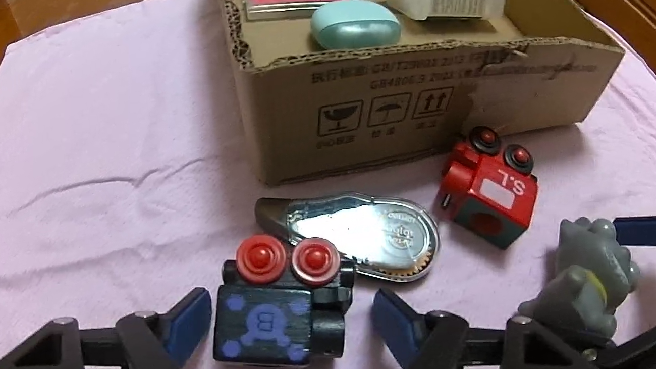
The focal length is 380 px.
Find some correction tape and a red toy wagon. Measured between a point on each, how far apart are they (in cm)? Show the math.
Correction tape: at (363, 238), depth ≈ 16.4 cm
Red toy wagon: at (490, 190), depth ≈ 16.0 cm
Difference across the image ≈ 6.6 cm
Depth difference = 16.4 - 16.0 = 0.4 cm
Total distance = sqrt(difference across the image^2 + depth difference^2) = sqrt(6.6^2 + 0.4^2) = 6.6 cm
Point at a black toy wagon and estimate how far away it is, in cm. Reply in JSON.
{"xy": [279, 316], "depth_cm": 12.6}
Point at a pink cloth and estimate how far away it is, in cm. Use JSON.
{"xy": [95, 149], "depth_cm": 20.5}
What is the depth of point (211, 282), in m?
0.164
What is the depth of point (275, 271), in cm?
13.4
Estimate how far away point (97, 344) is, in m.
0.080
